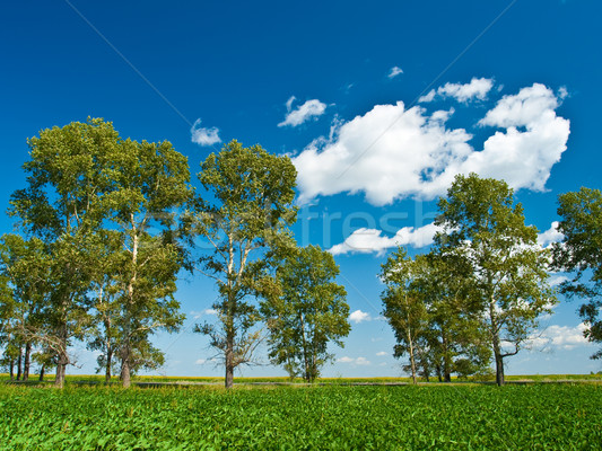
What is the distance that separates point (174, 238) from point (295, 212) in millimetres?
10259

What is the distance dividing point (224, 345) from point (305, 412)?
52.1ft

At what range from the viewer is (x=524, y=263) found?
3074cm

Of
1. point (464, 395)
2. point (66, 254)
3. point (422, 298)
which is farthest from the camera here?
point (422, 298)

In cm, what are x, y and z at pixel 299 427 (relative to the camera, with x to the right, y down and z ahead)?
(-4, 552, 1026)

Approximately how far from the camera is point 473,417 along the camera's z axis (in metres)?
11.9

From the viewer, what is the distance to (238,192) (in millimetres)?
30645

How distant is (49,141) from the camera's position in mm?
28166

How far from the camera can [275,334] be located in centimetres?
3025

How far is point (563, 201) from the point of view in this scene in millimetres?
34262

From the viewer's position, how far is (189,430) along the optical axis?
907 centimetres

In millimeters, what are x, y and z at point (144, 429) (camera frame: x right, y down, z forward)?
(-3847, 4986, 9110)

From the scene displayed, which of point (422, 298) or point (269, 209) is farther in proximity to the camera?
point (422, 298)

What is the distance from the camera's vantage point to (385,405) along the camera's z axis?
15.2 meters

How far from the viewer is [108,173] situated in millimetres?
28269

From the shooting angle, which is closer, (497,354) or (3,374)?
(497,354)

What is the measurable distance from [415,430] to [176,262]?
2360cm

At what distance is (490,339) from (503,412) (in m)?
19.6

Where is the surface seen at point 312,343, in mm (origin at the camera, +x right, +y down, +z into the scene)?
(1278, 13795, 44120)

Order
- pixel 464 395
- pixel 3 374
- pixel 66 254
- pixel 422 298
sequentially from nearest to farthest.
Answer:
1. pixel 464 395
2. pixel 66 254
3. pixel 422 298
4. pixel 3 374

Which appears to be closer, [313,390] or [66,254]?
[313,390]

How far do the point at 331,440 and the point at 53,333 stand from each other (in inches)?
1096

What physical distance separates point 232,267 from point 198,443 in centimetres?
2121
